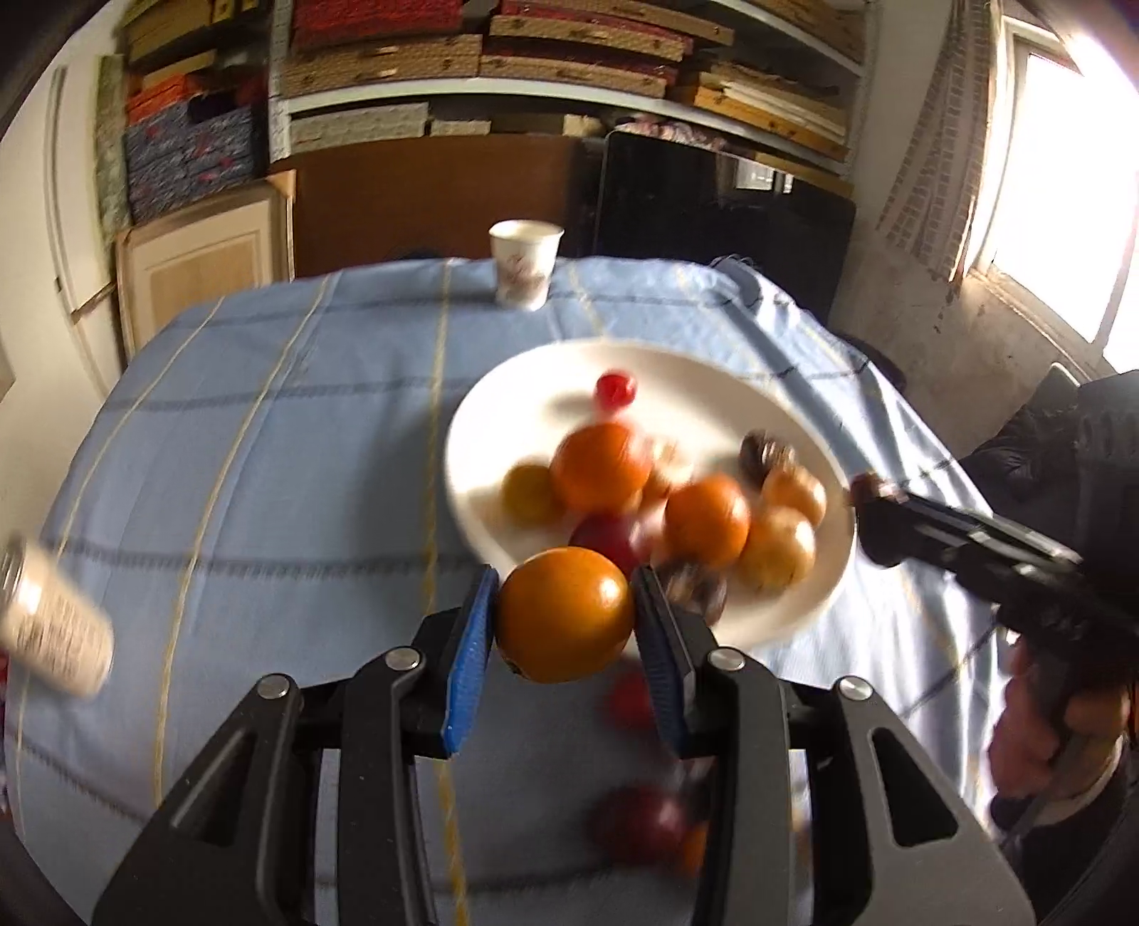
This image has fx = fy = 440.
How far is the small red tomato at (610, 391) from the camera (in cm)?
30.6
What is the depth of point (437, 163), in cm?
92.4
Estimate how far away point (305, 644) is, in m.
0.176
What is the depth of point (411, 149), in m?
0.880
